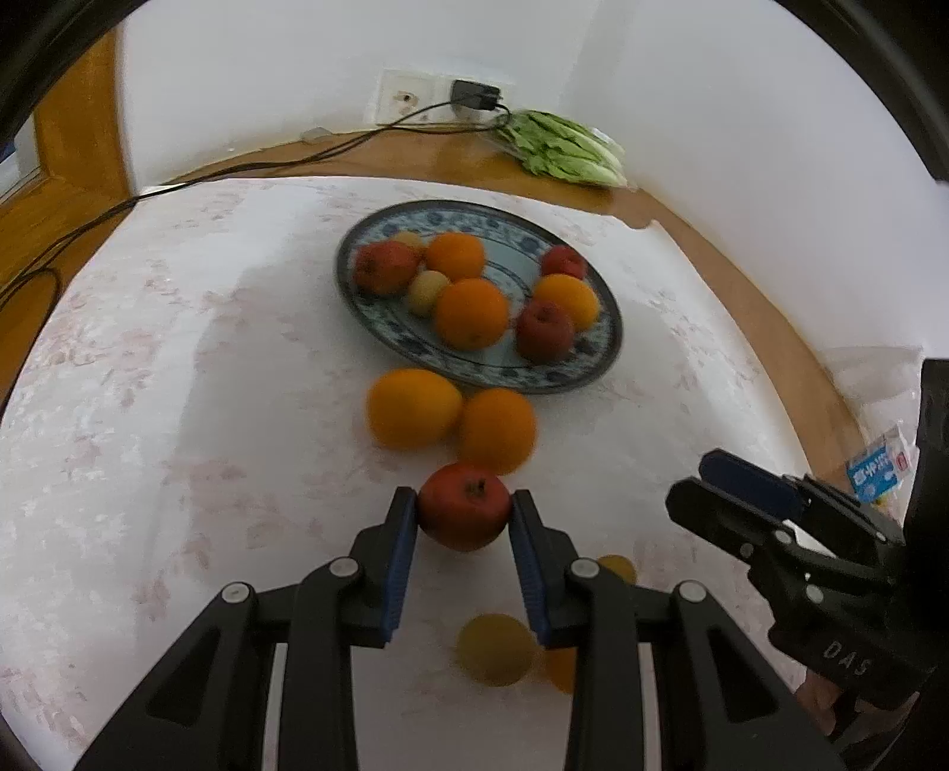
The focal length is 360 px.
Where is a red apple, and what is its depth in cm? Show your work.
Pixel: (462, 502)
Edges: (421, 487), (504, 527)
Size in pixels = √((504 - 421)² + (527 - 487)²) = 92 px
True size ≈ 2.8 cm
Depth = focal length · true size / size in pixels = 360 · 2.8 / 92 = 11.0 cm
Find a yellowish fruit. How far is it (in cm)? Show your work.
Pixel: (426, 287)
Edges: (411, 312), (438, 271)
Size in pixels = √((438 - 411)² + (312 - 271)²) = 49 px
True size ≈ 2.5 cm
Depth = focal length · true size / size in pixels = 360 · 2.5 / 49 = 18.4 cm
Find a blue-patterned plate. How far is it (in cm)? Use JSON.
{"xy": [515, 245], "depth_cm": 24.8}
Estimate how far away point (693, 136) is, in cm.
40.1
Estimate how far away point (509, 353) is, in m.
0.187
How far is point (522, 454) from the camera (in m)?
0.138
